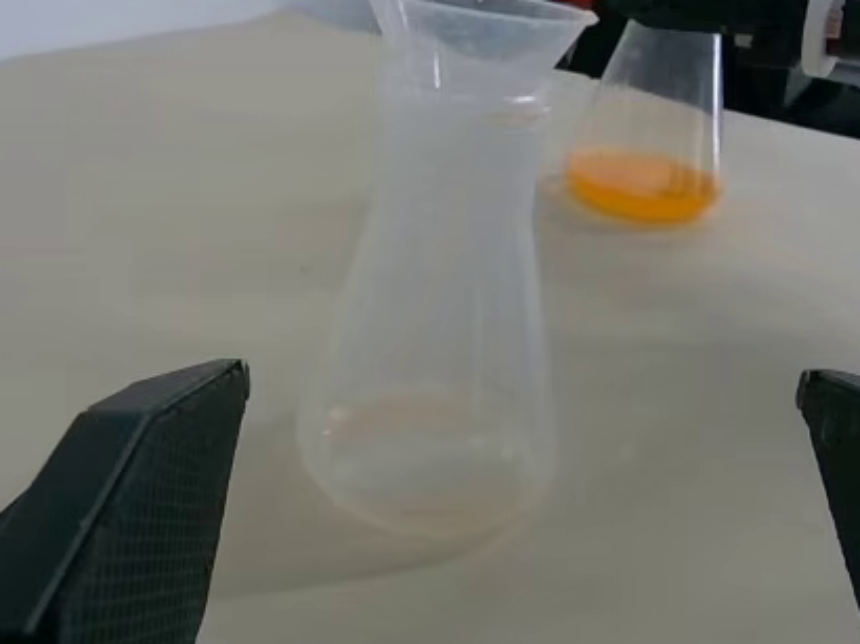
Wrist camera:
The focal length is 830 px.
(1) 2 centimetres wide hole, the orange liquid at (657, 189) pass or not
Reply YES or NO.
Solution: NO.
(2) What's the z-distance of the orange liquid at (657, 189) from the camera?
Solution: About 43.5 centimetres.
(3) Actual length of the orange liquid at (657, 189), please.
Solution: About 8.1 centimetres.
